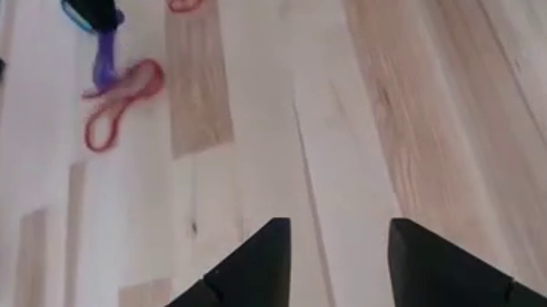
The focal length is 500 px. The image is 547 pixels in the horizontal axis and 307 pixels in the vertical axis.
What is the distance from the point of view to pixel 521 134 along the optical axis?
24.6cm

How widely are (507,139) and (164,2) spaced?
10.89 inches

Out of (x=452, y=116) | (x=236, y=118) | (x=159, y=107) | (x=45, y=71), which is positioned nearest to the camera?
(x=452, y=116)

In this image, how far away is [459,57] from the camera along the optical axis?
0.902 feet

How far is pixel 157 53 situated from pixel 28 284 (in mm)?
185

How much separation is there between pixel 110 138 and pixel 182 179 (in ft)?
0.249

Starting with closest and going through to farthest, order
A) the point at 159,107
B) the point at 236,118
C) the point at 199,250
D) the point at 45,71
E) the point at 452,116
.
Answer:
the point at 452,116
the point at 199,250
the point at 236,118
the point at 159,107
the point at 45,71

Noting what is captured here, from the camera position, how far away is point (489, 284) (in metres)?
0.071

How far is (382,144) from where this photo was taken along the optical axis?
0.275 m

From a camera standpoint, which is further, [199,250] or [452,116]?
[199,250]

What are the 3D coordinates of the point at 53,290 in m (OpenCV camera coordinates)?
(-0.144, 0.090, 0.332)

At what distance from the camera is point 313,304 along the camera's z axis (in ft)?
0.845

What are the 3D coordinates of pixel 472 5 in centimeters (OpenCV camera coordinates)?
(11.5, -8.6, 28.4)

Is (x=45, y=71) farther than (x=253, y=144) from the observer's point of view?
Yes

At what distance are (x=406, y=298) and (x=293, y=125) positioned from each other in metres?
0.217

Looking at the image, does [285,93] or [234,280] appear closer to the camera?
[234,280]

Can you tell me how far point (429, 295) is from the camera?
0.080m

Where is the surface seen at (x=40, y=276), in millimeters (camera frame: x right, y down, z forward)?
(-156, 83, 341)

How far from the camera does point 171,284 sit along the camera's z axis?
11.70 inches

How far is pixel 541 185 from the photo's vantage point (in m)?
0.233

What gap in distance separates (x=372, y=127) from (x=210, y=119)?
11.0 cm

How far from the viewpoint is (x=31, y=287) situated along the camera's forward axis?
1.118ft

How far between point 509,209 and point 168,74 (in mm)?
243
